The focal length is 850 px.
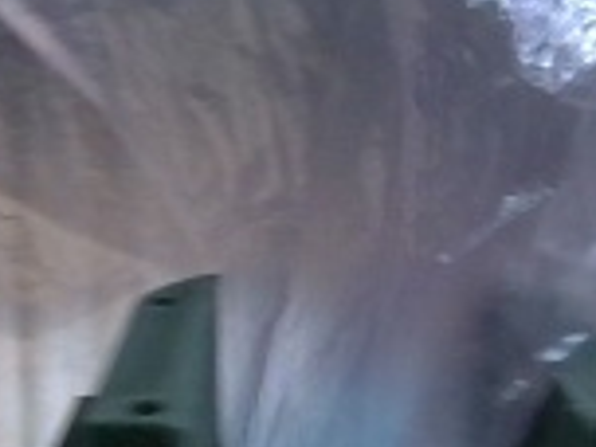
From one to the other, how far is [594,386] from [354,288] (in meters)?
0.030

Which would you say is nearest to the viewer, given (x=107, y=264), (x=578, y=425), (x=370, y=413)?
(x=578, y=425)

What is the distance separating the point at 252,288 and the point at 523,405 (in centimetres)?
3.7

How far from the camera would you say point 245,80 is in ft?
0.337

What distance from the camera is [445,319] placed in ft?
0.305

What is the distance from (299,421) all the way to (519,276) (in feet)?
0.116

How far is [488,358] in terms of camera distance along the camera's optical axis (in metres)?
0.091

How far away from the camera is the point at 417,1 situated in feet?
0.303

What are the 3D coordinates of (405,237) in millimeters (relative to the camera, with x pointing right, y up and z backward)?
(12, -2, -95)

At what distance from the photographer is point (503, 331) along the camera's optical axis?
90 mm

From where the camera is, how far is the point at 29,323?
0.450 feet

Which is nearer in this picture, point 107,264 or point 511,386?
point 511,386

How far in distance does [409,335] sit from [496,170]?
0.020 m

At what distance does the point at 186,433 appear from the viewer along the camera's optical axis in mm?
75

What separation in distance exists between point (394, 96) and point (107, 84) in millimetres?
40

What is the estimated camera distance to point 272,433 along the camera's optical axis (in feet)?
0.361

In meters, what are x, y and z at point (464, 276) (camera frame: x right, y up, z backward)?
(0.018, -0.006, -0.092)

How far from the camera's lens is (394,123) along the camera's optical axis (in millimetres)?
95

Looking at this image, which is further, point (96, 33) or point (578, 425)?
point (96, 33)

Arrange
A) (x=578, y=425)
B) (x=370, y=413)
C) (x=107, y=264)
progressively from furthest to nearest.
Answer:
(x=107, y=264)
(x=370, y=413)
(x=578, y=425)

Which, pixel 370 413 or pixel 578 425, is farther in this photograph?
pixel 370 413

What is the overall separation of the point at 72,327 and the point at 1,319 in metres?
0.014

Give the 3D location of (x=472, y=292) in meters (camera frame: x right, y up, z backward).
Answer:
(0.019, -0.007, -0.091)
